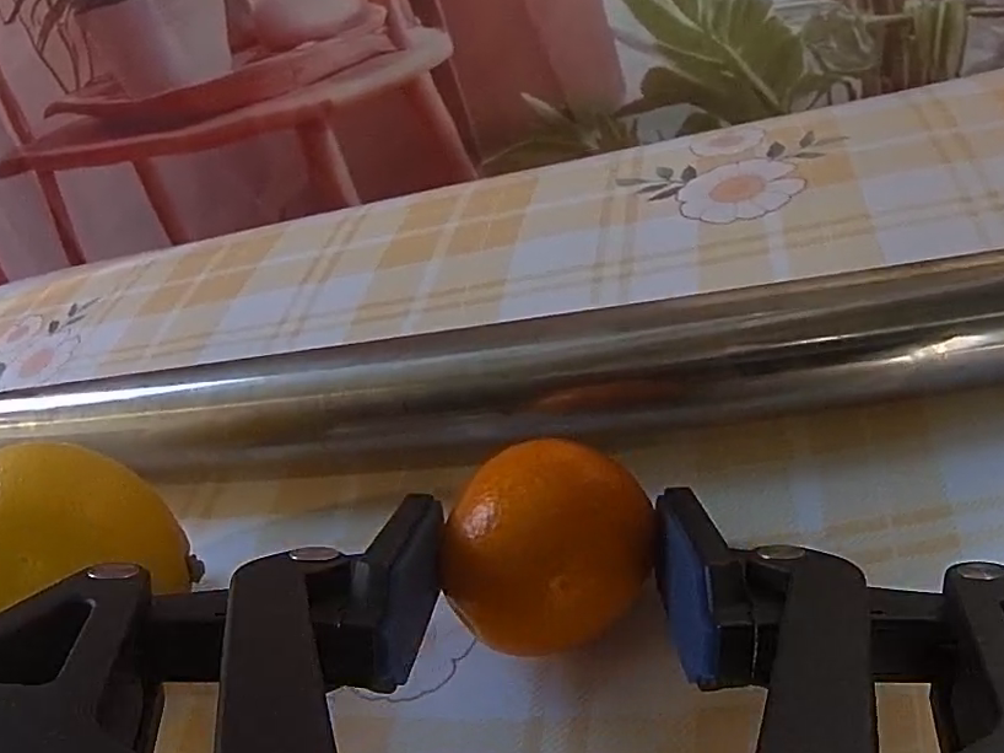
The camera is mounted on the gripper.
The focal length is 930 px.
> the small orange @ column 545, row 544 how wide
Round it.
3cm
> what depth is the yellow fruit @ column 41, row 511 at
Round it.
16cm
